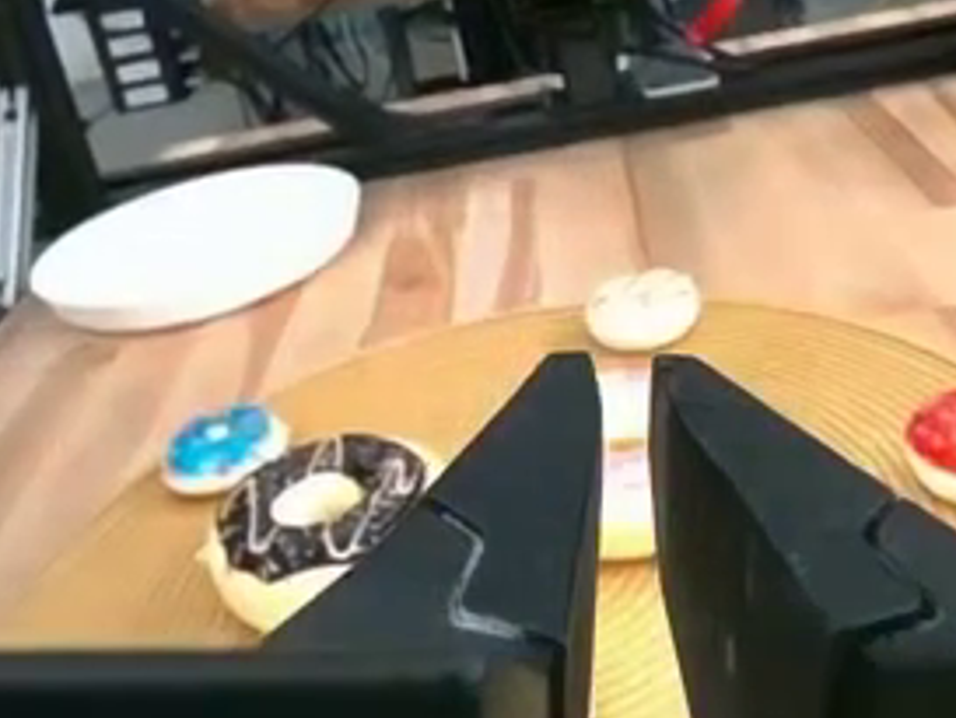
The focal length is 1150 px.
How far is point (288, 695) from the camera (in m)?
0.04
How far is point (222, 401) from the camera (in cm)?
51.1
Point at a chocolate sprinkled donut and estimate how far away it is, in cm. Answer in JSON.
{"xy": [271, 548], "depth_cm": 34.0}
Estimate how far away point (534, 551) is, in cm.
6.9
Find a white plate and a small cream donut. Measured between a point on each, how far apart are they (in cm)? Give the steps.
White plate: at (232, 232), depth ≈ 69.5 cm
Small cream donut: at (646, 309), depth ≈ 47.3 cm
Gap across the image ≈ 23.1 cm
Depth gap = 69.5 − 47.3 = 22.2 cm
Distance = √(gap across the image² + depth gap²) = √(23.1² + 22.2²) = 32.0 cm
